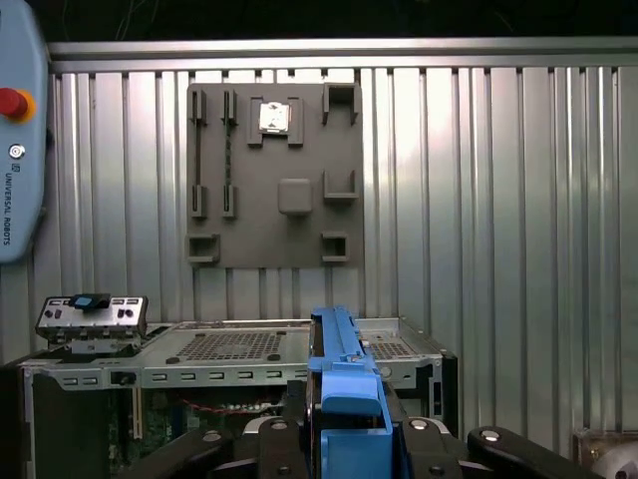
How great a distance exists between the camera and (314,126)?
18.32 inches

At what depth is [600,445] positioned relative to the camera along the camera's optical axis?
0.474m

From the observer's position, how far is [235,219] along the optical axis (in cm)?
46.5

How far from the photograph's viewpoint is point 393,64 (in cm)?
47.5

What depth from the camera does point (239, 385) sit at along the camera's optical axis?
303 millimetres

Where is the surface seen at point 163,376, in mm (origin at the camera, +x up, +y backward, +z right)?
(-101, -300, -119)

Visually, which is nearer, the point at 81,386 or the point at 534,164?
the point at 81,386

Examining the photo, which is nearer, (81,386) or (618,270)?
(81,386)

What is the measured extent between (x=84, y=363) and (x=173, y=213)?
0.684 ft

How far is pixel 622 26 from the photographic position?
1314mm

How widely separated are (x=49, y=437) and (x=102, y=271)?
19.7 cm

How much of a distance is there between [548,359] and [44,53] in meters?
0.694

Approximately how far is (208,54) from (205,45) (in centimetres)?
1.0

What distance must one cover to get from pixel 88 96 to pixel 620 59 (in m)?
0.651

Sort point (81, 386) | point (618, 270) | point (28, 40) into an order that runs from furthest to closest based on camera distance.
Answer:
point (618, 270) > point (28, 40) > point (81, 386)

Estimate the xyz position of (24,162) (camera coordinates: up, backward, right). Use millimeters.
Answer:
(91, -432, -327)

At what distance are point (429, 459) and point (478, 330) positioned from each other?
425mm

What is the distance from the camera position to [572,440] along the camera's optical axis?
0.485 metres

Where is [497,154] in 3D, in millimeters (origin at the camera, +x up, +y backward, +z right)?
(111, -480, 219)

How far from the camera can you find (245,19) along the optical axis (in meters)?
1.284

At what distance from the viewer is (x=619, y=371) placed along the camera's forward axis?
19.10 inches

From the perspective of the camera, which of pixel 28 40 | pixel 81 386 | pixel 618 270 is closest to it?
pixel 81 386

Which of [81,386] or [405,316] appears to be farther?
[405,316]
